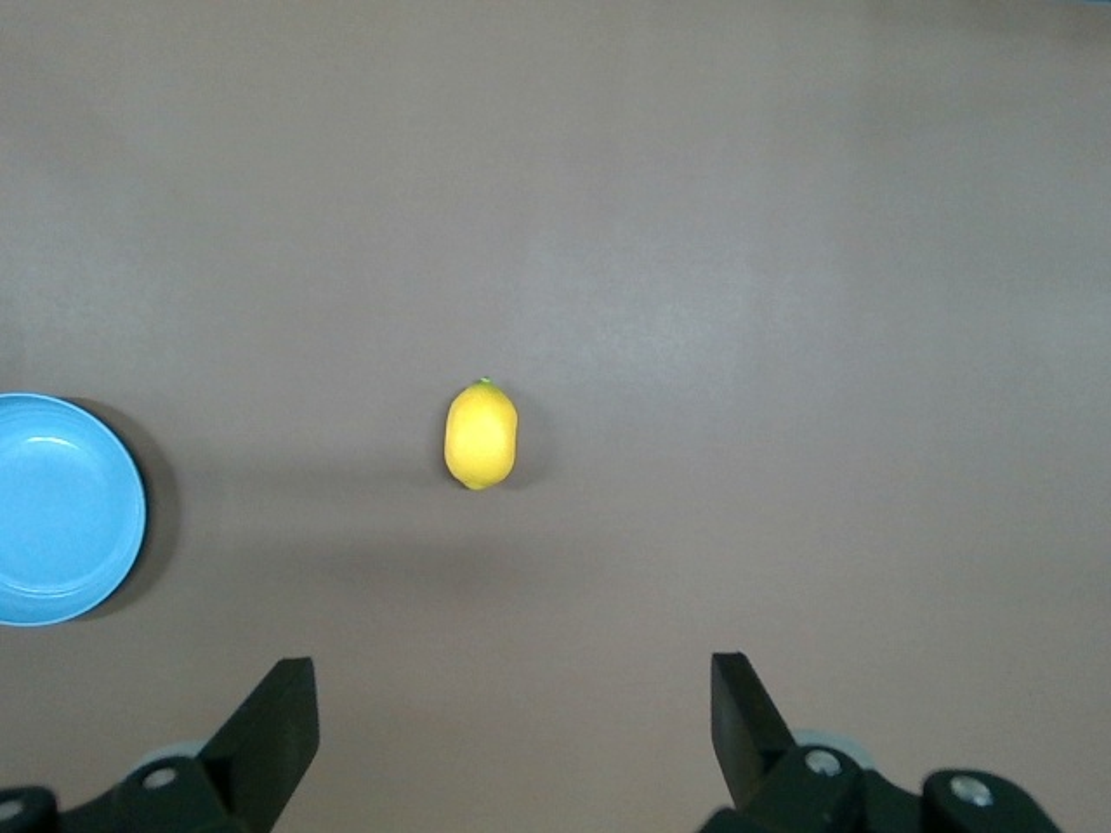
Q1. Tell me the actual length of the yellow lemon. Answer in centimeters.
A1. 8.9 centimetres.

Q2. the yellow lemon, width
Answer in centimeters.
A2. 5.8 centimetres.

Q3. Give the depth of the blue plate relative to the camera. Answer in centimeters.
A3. 57.1 centimetres.

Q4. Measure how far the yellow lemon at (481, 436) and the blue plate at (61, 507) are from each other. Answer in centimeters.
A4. 37.4 centimetres.

